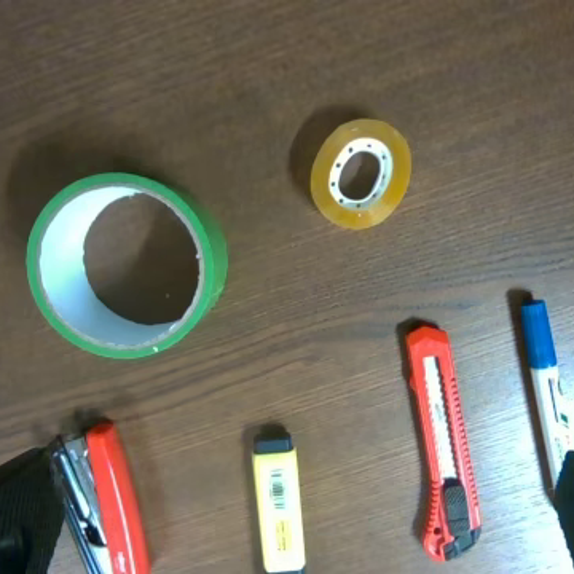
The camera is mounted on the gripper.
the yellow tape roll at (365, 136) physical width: 0.05m
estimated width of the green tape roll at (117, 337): 0.09m
